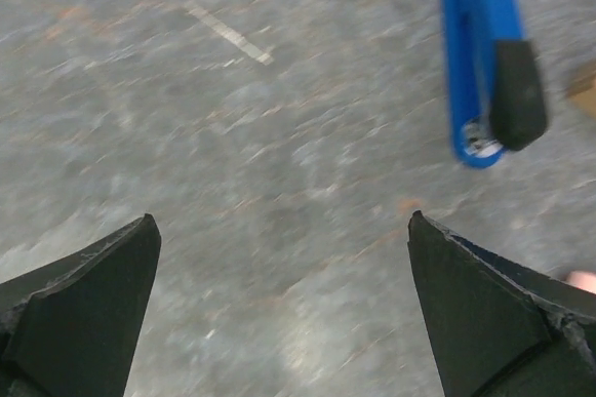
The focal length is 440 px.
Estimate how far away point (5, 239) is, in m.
0.266
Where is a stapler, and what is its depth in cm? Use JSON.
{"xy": [492, 74], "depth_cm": 26.6}
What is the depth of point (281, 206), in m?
0.289
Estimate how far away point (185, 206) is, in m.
0.281
